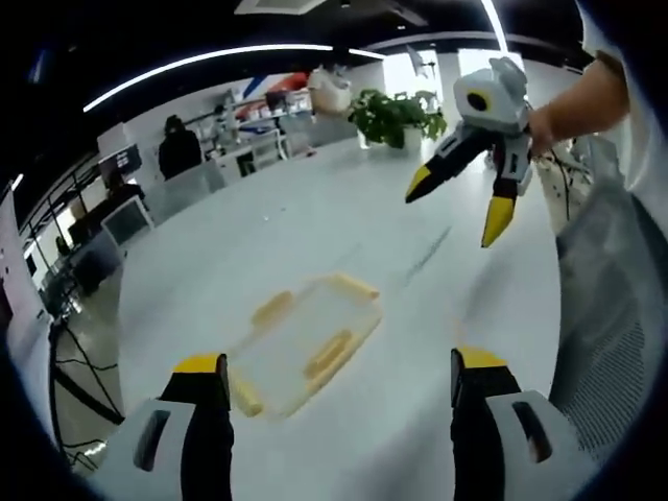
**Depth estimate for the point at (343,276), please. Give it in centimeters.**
28.8 centimeters, roughly.

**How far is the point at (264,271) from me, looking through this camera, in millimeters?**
Looks like 345 millimeters.

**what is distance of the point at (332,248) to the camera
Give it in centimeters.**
It's 36.5 centimeters away.

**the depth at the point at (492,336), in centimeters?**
18.6 centimeters, roughly.

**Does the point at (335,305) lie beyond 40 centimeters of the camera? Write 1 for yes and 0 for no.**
0

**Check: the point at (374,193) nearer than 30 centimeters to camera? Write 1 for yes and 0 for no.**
0

